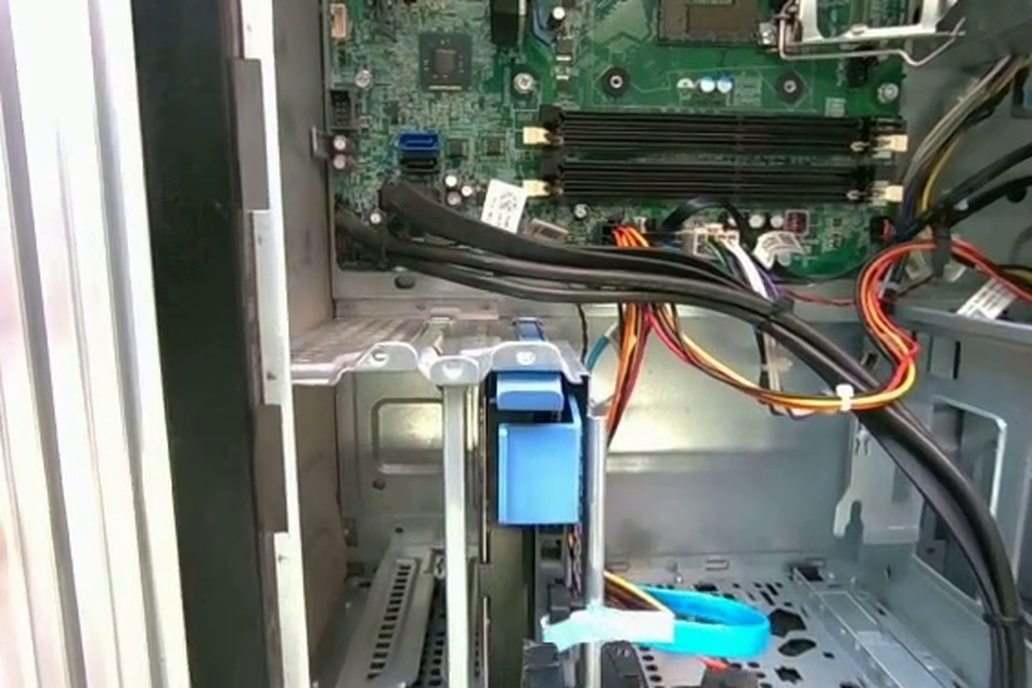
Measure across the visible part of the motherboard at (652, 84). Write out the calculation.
Actual size ≈ 24.3 cm
Opposite edges: (327, 38), (898, 120)
Size in pixels = √((898 − 327)² + (120 − 38)²) = 577 px
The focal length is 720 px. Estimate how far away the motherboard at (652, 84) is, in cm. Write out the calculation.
Distance = focal length × actual size / size in pixels = 720 × 24.3 / 577 = 30.3 cm
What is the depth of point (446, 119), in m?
0.30
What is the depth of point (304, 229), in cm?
27.5
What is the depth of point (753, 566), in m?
0.36
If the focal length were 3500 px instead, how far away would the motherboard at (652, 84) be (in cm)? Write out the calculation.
Distance = focal length × actual size / size in pixels = 3500 × 24.3 / 577 = 147.4 cm
